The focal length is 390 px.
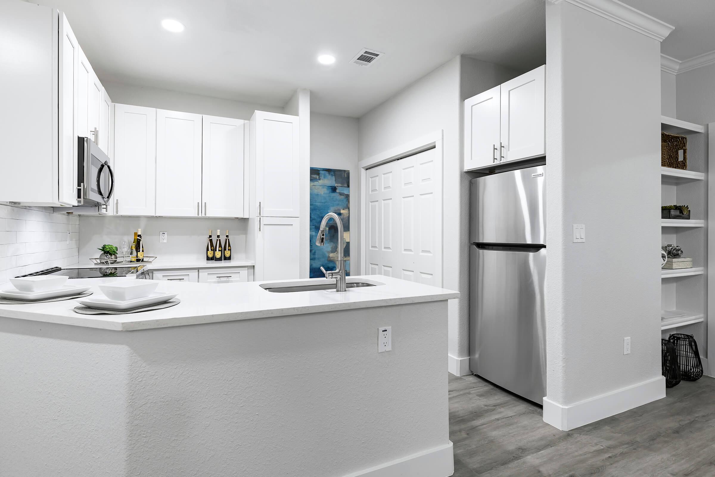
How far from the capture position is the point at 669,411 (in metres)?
2.53

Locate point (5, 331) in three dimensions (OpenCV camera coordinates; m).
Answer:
(-1.31, 0.34, 1.45)

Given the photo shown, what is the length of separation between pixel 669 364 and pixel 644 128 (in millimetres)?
1799

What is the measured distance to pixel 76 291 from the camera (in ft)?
5.49

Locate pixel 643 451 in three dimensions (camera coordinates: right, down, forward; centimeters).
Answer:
(152, 113, 207)

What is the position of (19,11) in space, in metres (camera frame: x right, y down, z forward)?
(-1.76, -1.18, 2.02)

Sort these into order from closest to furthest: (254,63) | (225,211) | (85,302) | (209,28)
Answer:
1. (85,302)
2. (209,28)
3. (254,63)
4. (225,211)

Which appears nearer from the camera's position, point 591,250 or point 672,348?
point 591,250

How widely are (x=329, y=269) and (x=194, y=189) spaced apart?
5.95 ft

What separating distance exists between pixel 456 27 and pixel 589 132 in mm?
1177

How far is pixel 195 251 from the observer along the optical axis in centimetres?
413

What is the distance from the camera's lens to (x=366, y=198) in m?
4.80

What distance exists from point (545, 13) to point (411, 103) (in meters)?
1.48

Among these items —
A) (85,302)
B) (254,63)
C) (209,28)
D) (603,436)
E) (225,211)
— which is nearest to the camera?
(85,302)

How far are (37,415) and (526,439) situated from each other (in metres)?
2.31

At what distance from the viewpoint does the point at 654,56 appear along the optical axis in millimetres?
2725

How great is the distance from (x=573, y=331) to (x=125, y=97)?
435cm

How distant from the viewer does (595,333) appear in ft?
8.05

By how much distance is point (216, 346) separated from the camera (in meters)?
1.44

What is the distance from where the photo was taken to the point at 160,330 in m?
1.35

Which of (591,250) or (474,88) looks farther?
(474,88)

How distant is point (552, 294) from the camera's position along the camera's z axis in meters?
2.39

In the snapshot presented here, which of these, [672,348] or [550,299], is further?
[672,348]
